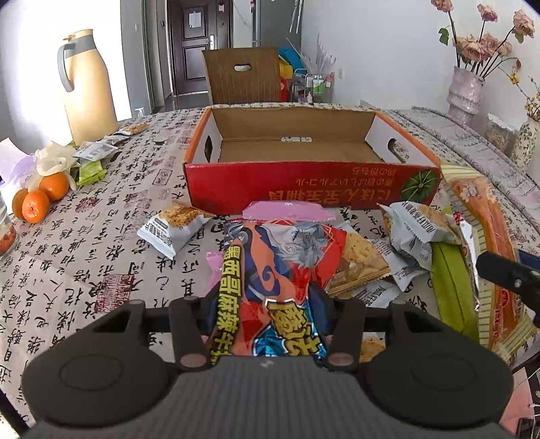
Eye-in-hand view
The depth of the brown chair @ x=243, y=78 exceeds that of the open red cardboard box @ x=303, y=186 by 813 millimeters.
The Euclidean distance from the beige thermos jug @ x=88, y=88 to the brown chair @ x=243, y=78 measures 826 millimeters.
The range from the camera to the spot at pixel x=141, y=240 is 258 millimeters.
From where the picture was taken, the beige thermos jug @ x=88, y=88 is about 426 millimeters away.
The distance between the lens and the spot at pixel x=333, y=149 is 443 millimeters.
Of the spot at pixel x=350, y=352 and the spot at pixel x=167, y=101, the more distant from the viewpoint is the spot at pixel x=167, y=101.
